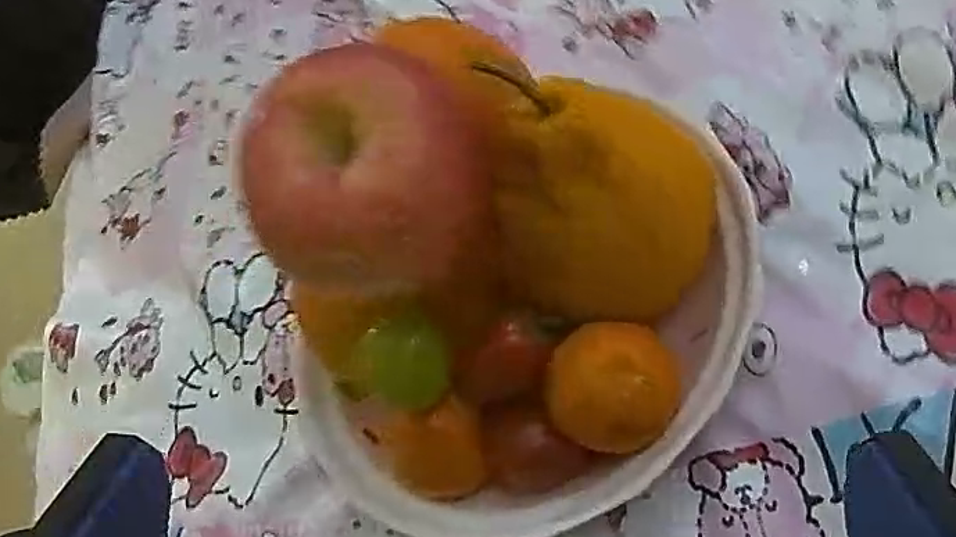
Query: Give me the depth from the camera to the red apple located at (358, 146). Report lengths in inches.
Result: 9.8 in
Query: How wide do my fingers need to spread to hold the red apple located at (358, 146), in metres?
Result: 0.077 m
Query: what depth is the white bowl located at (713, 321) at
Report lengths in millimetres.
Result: 295 mm
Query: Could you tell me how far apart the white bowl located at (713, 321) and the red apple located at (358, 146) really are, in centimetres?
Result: 13.8 cm
